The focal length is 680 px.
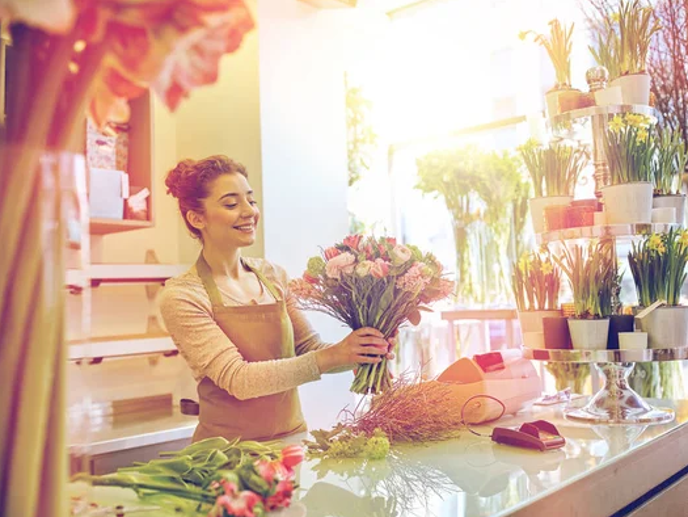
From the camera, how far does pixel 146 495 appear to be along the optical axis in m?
0.97

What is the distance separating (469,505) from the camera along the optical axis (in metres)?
1.00

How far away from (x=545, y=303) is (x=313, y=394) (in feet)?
5.00

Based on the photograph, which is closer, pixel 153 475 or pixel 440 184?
pixel 153 475

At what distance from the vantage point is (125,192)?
2600mm

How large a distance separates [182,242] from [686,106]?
219 centimetres

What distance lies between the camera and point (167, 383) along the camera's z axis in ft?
10.0

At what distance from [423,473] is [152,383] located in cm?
208

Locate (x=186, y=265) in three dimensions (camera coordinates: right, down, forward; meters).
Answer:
(-0.69, 0.03, 2.98)

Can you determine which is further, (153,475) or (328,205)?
(328,205)

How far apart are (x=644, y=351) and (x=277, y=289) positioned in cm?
107

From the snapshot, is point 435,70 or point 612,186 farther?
point 435,70

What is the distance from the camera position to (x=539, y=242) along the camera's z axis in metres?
1.87

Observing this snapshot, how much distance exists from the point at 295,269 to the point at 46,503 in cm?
260

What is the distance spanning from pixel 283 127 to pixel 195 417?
1.33 meters

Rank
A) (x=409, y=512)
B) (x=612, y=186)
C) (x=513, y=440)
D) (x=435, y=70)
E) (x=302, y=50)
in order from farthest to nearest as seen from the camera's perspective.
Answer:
1. (x=435, y=70)
2. (x=302, y=50)
3. (x=612, y=186)
4. (x=513, y=440)
5. (x=409, y=512)

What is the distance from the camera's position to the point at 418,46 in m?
4.28

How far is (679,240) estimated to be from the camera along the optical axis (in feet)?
5.68

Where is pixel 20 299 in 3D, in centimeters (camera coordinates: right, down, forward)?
(-23, 3, 49)

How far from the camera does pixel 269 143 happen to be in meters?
3.02

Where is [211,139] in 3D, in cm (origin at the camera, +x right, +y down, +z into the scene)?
(-61, -55, 314)

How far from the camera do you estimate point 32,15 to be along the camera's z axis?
1.47 ft

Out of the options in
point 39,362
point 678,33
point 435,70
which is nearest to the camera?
point 39,362
